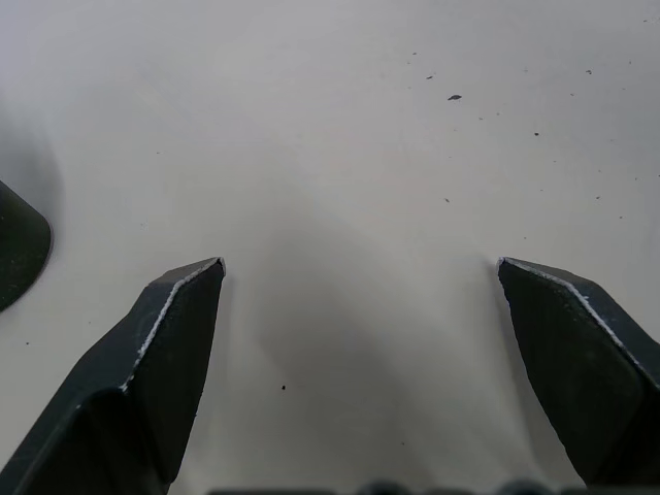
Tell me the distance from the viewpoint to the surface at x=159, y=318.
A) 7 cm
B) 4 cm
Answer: A
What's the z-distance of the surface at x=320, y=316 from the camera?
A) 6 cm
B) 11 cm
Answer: B
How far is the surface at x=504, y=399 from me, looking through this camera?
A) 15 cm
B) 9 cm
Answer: B
